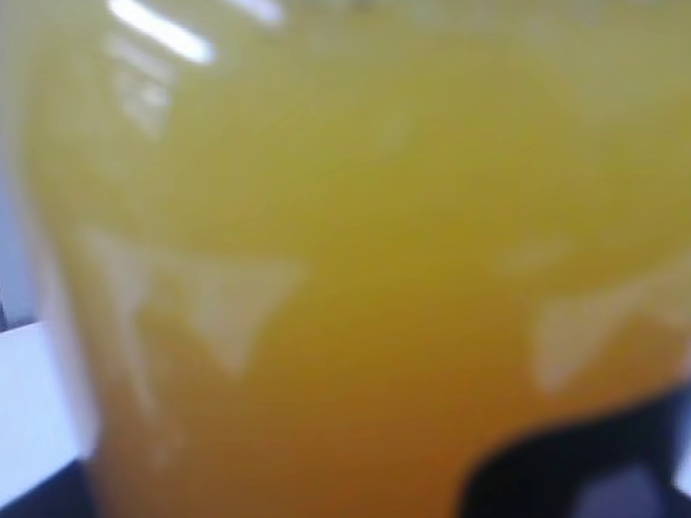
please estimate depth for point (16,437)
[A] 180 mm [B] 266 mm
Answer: B
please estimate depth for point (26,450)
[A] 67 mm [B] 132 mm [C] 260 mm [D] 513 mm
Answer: C
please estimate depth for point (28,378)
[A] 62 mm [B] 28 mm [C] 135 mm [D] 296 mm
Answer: D
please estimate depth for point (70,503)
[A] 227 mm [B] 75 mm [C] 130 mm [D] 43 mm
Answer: B
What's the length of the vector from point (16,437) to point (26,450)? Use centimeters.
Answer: 1.0 cm.
